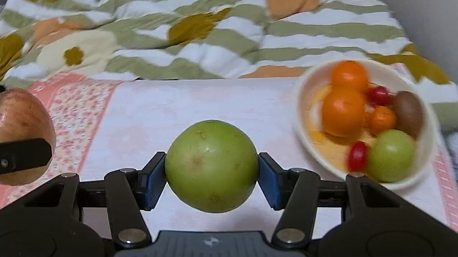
If the green fruit at x=211, y=165 and the red tomato at x=378, y=95 swapped places, which way would the green fruit at x=211, y=165 have to move across the image, left or right?

right

The arm sets a ruler down so it separates the red tomato at x=378, y=95 from the green fruit at x=211, y=165. Which side of the ruler is the green fruit at x=211, y=165 on in the image, right or left?

left

If depth is the z coordinate along the optical axis, pointing away from the lens, is the depth of the kiwi higher than that of the green fruit at x=211, y=165?

yes

Suppose the kiwi and the green fruit at x=211, y=165 were aligned directly in front of the lens, one behind the other. Which would hide the other, the green fruit at x=211, y=165 or the kiwi?

the green fruit

